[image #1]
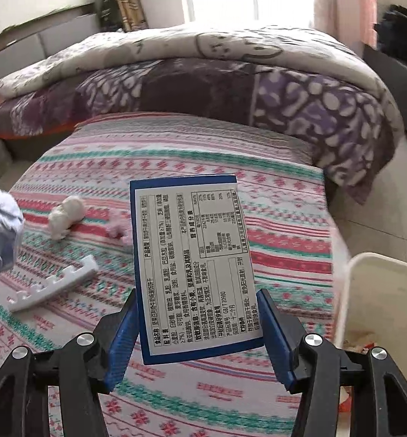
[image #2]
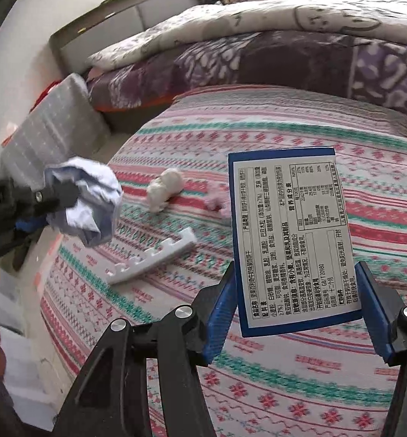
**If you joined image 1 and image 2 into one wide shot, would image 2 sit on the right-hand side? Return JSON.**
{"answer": "no"}

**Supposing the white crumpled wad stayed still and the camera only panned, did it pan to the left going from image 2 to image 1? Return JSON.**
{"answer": "no"}

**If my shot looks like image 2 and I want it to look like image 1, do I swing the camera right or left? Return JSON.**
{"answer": "right"}

